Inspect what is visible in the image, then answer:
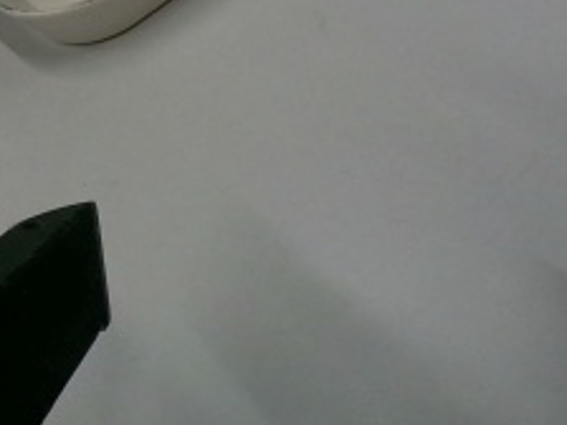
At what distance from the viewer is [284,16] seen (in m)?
0.172

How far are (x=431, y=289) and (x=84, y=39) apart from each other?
0.450ft

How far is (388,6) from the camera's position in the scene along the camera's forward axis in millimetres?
164

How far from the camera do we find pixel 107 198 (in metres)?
0.146

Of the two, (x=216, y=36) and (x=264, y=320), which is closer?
(x=264, y=320)

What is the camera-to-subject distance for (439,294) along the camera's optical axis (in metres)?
0.113

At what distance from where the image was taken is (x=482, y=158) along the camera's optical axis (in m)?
0.128

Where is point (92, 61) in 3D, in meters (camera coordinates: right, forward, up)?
(-0.062, 0.180, 0.049)

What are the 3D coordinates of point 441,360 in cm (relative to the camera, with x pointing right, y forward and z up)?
(3.0, 10.6, -2.8)

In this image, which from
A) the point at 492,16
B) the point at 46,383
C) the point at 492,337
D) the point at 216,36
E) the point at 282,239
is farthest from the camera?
the point at 216,36

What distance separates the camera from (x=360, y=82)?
150 millimetres

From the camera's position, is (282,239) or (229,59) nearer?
(282,239)

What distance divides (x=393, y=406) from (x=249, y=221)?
0.053 m

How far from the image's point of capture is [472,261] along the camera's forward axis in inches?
4.53

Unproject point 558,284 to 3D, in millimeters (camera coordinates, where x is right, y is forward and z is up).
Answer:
(55, 108, -15)

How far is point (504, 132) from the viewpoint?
131 mm

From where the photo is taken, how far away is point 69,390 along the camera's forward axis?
0.391 ft

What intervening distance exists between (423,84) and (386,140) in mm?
21

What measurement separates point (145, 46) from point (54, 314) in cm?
12.2

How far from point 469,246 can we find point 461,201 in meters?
0.012

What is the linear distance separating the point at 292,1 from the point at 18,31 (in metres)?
0.100

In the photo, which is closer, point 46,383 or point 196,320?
point 46,383

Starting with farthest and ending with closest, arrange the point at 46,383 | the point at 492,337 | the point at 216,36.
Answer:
the point at 216,36, the point at 492,337, the point at 46,383
